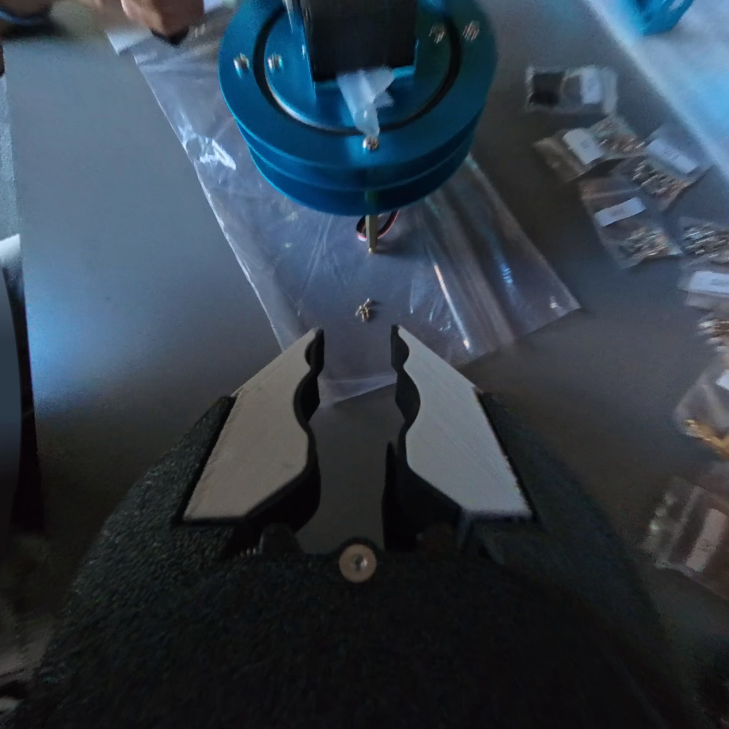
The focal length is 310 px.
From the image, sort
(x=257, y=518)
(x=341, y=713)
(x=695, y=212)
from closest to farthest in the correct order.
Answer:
(x=341, y=713) < (x=257, y=518) < (x=695, y=212)

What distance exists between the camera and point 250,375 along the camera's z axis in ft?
0.599

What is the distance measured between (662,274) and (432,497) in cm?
21.6

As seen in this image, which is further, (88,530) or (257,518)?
(88,530)

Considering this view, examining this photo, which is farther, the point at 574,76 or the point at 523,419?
the point at 574,76

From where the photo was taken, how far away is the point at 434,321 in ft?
0.609

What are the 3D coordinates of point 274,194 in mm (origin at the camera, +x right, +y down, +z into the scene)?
(-60, -114, 208)

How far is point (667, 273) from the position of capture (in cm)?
18.7

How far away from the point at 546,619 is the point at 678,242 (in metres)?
0.244

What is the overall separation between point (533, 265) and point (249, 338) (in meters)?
0.176

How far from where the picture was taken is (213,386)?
0.182 m

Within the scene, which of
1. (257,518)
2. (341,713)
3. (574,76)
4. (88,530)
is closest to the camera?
(341,713)

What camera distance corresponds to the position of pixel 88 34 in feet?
0.795

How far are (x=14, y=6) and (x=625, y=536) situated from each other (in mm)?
507

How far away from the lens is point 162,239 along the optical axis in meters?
0.203

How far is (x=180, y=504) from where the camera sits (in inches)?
2.52

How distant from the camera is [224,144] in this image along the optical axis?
0.217m

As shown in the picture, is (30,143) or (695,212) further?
(30,143)

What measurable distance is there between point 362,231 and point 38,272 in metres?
0.211

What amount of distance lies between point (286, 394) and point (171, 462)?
3.3cm

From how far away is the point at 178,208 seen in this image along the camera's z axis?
20.8 cm

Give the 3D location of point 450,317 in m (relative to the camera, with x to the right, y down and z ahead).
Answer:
(0.050, -0.028, 0.186)

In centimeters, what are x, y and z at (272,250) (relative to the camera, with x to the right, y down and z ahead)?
(-5.9, -7.3, 19.9)
